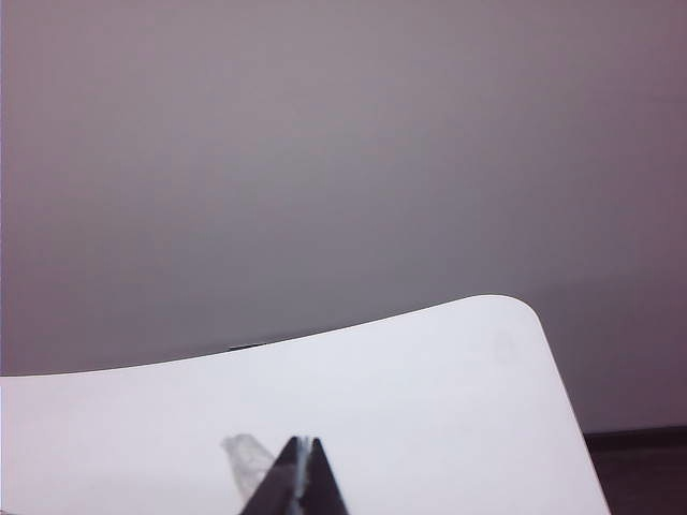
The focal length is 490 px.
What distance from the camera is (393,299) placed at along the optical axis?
87.6cm

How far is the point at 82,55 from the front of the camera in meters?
0.689

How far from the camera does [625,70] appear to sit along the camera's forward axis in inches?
25.05

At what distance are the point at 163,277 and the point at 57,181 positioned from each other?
0.231 metres

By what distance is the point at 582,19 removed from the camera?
61.0 centimetres

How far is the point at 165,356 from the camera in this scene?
1.018m

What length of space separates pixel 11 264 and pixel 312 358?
28.59 inches

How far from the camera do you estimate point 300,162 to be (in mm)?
742

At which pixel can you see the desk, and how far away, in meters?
[429,408], 0.399 meters

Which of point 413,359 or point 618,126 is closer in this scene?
point 413,359

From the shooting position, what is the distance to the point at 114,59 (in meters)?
0.687

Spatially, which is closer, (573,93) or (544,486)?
(544,486)

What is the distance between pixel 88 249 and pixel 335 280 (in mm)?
442

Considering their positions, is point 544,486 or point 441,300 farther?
point 441,300

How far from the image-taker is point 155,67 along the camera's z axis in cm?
68.7

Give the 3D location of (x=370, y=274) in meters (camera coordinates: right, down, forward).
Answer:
(0.037, 0.032, 0.849)

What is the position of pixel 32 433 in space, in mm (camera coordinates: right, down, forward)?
(-329, 185, 508)

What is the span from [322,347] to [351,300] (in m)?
0.390
